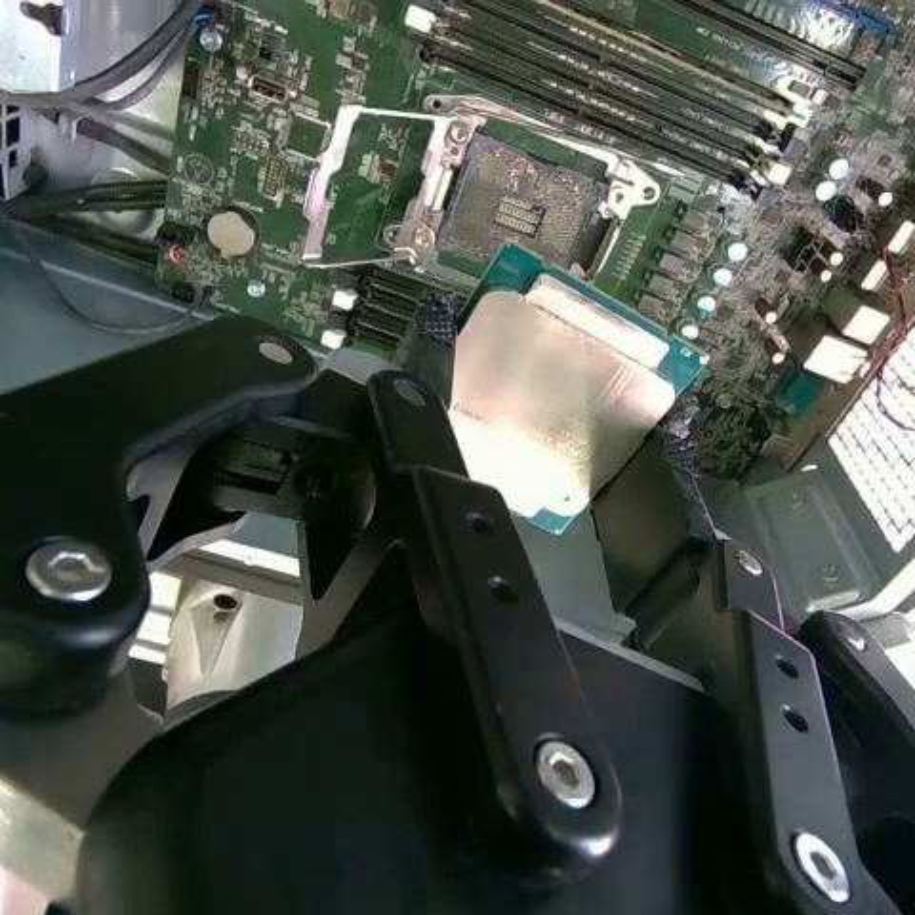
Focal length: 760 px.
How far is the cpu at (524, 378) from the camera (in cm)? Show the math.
True span ≈ 4.2 cm
Endpoints: (458, 334), (635, 452)
Span in pixels = √((635 − 458)² + (452 − 334)²) = 213 px
Distance from the camera = focal length × true span / span in pixels = 760 × 4.2 / 213 = 15.0 cm
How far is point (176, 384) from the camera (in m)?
0.089
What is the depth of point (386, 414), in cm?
10.3
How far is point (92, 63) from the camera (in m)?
0.251
